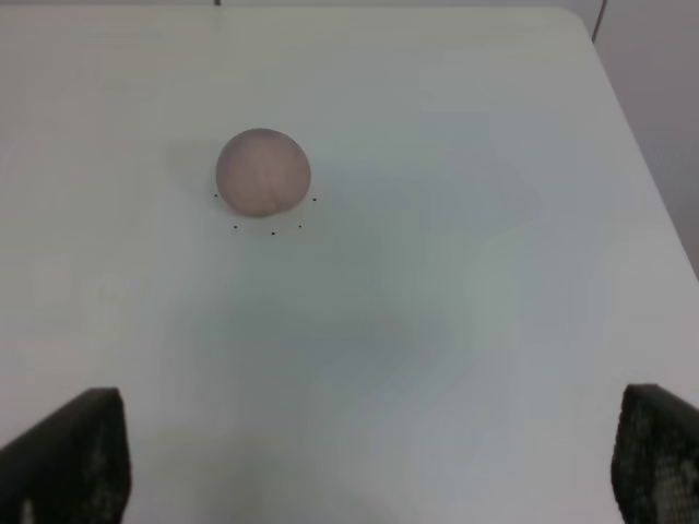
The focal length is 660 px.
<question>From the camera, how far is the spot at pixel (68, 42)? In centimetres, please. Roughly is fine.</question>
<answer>62 centimetres</answer>
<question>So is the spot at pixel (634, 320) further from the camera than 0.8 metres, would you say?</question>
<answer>No</answer>
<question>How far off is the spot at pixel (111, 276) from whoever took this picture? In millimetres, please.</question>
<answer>432 millimetres</answer>
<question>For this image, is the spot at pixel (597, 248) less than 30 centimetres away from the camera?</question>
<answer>No</answer>
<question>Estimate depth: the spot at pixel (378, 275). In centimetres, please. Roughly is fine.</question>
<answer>43 centimetres</answer>
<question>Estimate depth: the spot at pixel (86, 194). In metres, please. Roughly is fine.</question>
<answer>0.48 metres</answer>
